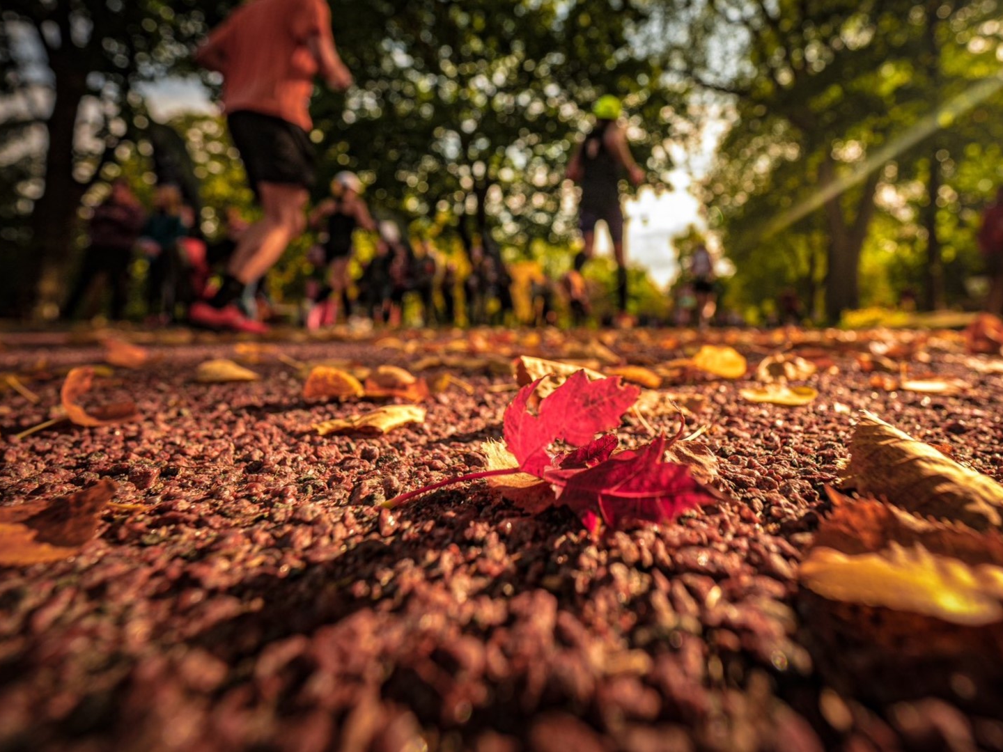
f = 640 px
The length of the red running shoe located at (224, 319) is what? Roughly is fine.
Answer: Approximately 27 cm
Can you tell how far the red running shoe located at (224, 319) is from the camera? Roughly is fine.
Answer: Approximately 208 cm
